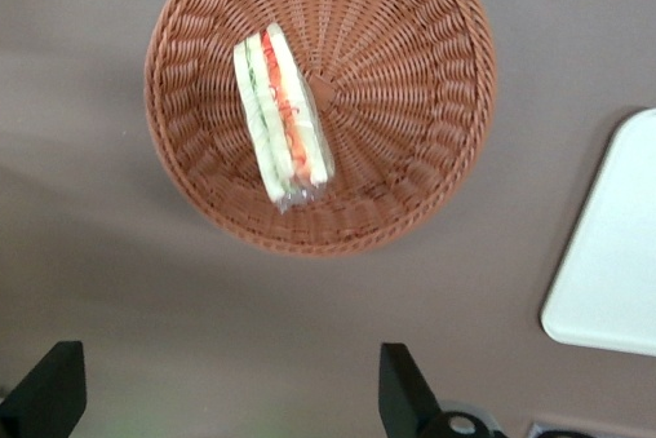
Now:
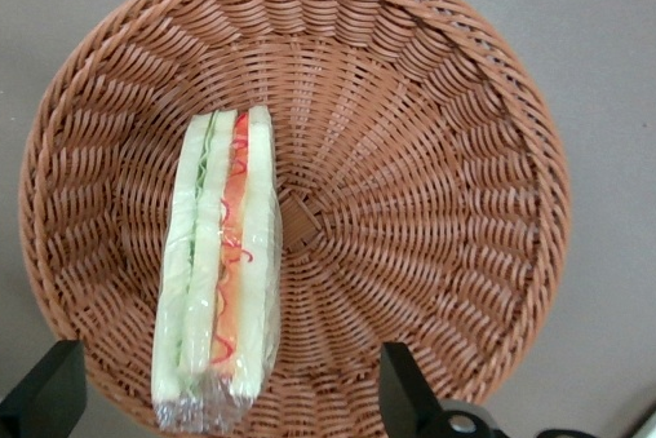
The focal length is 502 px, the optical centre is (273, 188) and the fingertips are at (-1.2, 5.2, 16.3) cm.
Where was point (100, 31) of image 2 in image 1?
[165, 13]
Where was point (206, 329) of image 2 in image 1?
[286, 155]
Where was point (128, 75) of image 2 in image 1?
[187, 35]
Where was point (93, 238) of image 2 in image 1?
[199, 148]
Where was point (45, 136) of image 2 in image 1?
[154, 88]
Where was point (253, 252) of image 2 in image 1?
[298, 106]
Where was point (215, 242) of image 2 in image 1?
[274, 110]
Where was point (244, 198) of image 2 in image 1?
[282, 79]
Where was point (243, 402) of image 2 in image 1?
[320, 185]
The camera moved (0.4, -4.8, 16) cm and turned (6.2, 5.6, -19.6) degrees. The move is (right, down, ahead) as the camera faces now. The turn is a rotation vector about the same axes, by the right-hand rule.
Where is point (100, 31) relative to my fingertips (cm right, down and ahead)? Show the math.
Same point in image 1: (165, 13)
Lens distortion: small
With the camera's turn undone = (165, 13) rotated by (-6.2, -5.6, 19.6) degrees = (174, 35)
Shift in x = 174 − 100 = 74 px
Pixels from centre = 174 − 273 = -99 px
Depth = (focal length × move right − pixels from centre × move ahead) / shift = (502 × 0.4 − (-99) × 16) / 74 = (200.8 − (-1584)) / 74 = 1784.8 / 74 = 24.1 cm
Right of the camera = (x − centre x) × depth / focal length = (100 − 273) × 24.1 / 502 = -8.3 cm
Down from the camera = (y − centre y) × depth / focal length = (31 − 188) × 24.1 / 502 = -7.5 cm
Offset = (right, down, depth) − fingertips = (-8.3, -7.5, 24.1) − (-1.2, 5.2, 16.3) = (-7.1, -12.7, 7.8) cm
Between the fingers? no
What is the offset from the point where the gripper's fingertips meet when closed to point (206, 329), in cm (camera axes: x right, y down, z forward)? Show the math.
Same point in image 1: (286, 155)
Lens distortion: small
With the camera's turn undone = (286, 155) rotated by (-6.2, -5.6, 19.6) degrees = (239, 206)
Shift in y = 206 − 329 = -123 px
Pixels from centre = 206 − 188 = 18 px
Depth = (focal length × move down − pixels from centre × move ahead) / shift = (502 × (-4.8) − 18 × 16) / (-123) = (-2409.6 − 288) / (-123) = -2697.6 / (-123) = 21.9 cm
Right of the camera = (x − centre x) × depth / focal length = (206 − 273) × 21.9 / 502 = -2.9 cm
Down from the camera = (y − centre y) × depth / focal length = (329 − 188) × 21.9 / 502 = 6.2 cm
Offset = (right, down, depth) − fingertips = (-2.9, 6.2, 21.9) − (-1.2, 5.2, 16.3) = (-1.7, 1.0, 5.6) cm
Between the fingers? no
